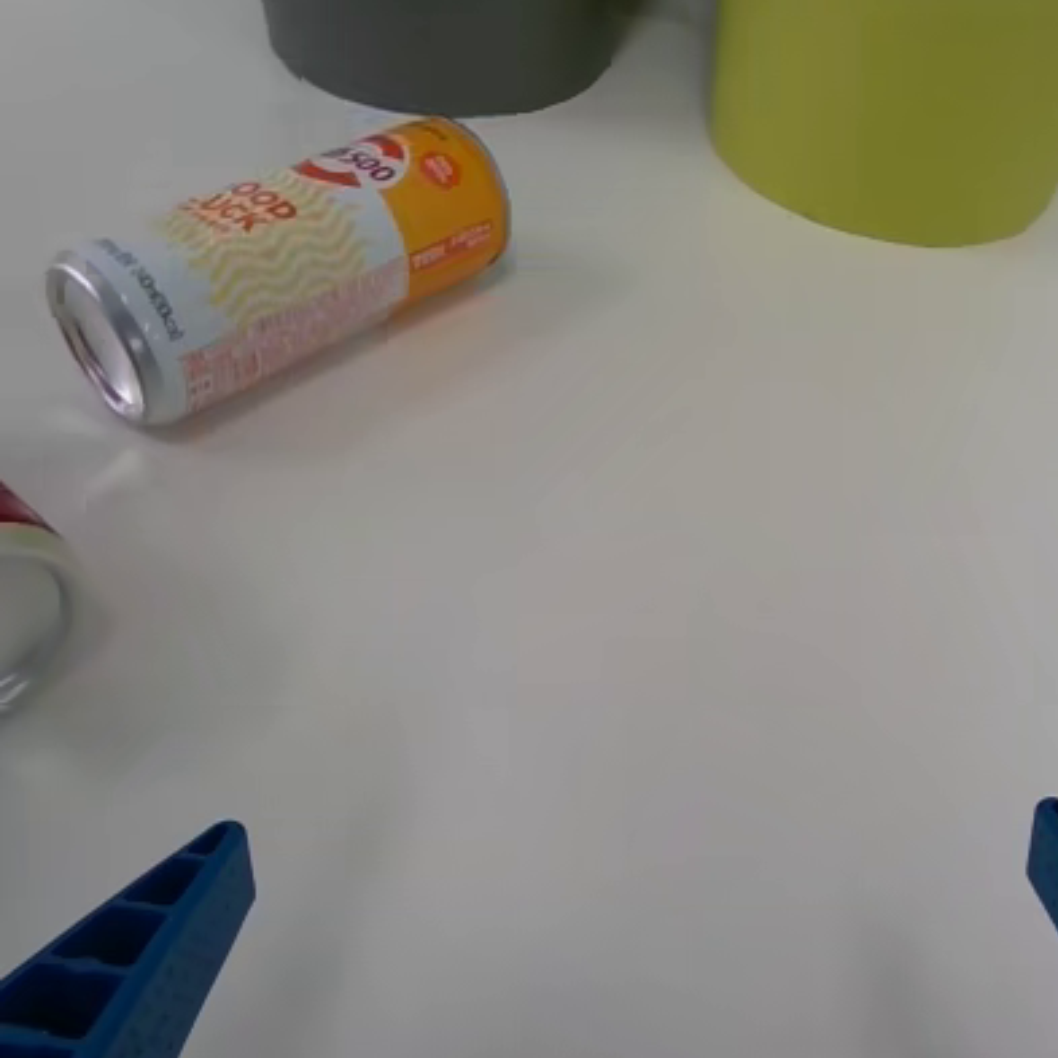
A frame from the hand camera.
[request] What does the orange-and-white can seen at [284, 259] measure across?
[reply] I'd put it at 5.3 centimeters.
